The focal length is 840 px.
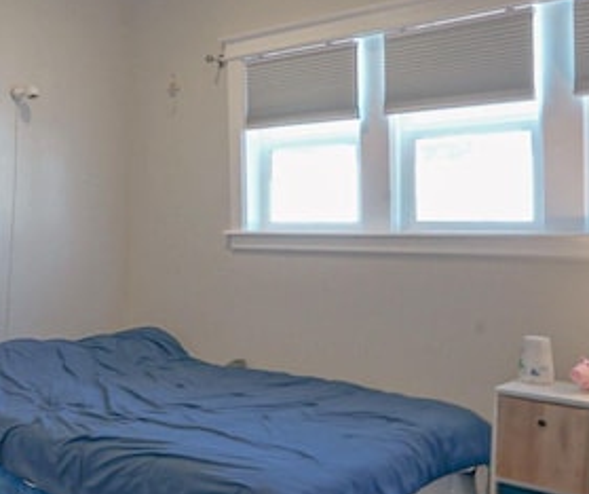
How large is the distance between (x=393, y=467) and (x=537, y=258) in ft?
3.28

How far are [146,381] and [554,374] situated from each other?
1.65 metres

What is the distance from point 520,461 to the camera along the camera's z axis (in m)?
2.85

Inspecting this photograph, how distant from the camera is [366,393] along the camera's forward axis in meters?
3.41

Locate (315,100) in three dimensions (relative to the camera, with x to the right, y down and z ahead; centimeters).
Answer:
(9, -65, 376)

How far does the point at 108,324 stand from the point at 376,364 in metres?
1.63

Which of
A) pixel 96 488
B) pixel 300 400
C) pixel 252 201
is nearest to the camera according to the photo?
pixel 96 488

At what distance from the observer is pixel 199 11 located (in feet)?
13.8

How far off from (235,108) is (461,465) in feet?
6.46

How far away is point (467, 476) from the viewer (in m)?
3.08

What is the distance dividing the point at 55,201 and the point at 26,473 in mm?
1694

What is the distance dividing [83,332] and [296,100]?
167cm

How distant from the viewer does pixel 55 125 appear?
4199 millimetres

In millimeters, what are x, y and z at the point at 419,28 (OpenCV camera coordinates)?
(487, -872, 3413)

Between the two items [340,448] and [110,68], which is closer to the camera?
[340,448]

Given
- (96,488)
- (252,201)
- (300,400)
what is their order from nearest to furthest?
(96,488)
(300,400)
(252,201)

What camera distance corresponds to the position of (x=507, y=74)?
10.5 feet

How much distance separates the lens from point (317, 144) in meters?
3.88

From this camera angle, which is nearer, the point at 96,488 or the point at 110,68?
the point at 96,488

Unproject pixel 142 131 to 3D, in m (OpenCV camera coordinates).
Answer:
(-0.83, -0.63, 4.50)

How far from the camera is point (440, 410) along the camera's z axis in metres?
3.14

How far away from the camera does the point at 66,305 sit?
427 cm

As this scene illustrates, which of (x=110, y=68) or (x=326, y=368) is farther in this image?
(x=110, y=68)
